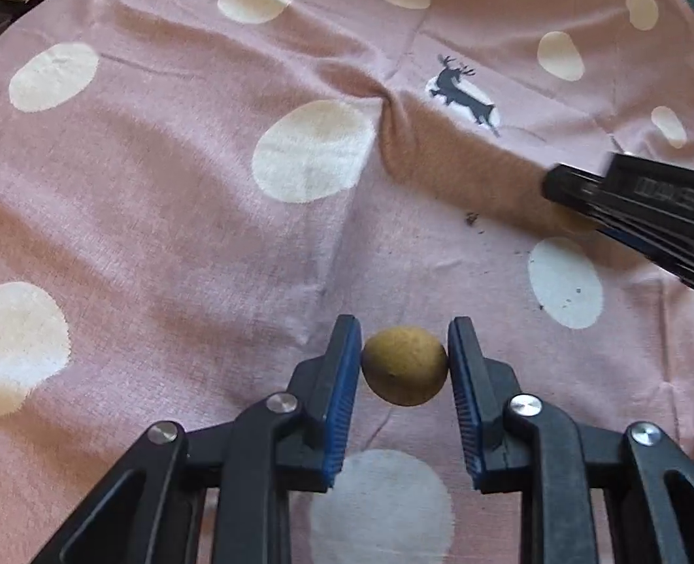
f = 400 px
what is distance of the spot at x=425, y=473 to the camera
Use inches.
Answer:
6.3 inches
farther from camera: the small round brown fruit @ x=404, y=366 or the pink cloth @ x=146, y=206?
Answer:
the pink cloth
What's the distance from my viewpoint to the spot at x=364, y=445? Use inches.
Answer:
6.3 inches
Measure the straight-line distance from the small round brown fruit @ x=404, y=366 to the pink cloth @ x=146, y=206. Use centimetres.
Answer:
14.2 centimetres
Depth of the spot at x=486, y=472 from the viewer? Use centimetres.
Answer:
6.9 centimetres
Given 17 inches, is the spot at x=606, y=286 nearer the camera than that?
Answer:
yes
